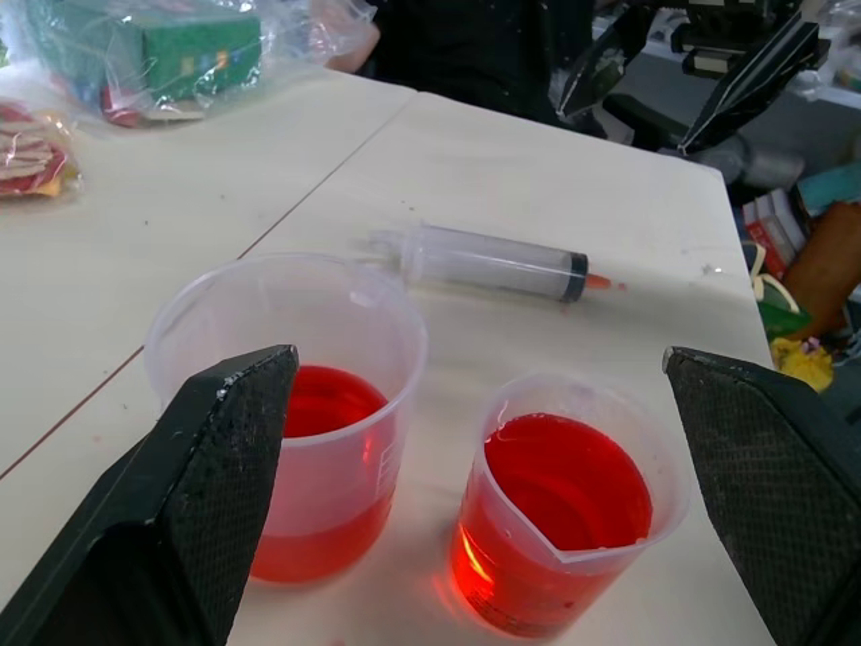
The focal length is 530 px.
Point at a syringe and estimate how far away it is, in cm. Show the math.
Pixel: (432, 252)
Opposite edges: (374, 248), (601, 276)
Apparent size = sqrt((601 - 374)^2 + (276 - 248)^2) = 229 px
Physical size: about 17.1 cm
Distance = focal length * physical size / apparent size = 530 * 17.1 / 229 = 39.6 cm
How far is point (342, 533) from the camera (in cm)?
19.4
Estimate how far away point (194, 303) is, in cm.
18.4
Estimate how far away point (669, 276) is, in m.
0.437
